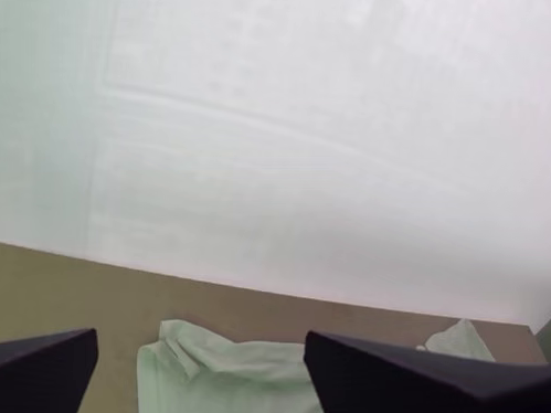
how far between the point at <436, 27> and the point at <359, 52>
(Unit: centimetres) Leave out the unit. 10.9
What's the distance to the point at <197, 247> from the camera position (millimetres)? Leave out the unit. 500
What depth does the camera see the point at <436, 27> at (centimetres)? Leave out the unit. 38.8
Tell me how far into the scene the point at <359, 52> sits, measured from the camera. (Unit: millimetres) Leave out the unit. 393
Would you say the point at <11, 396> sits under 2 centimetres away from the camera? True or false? False.
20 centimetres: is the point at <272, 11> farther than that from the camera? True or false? True.
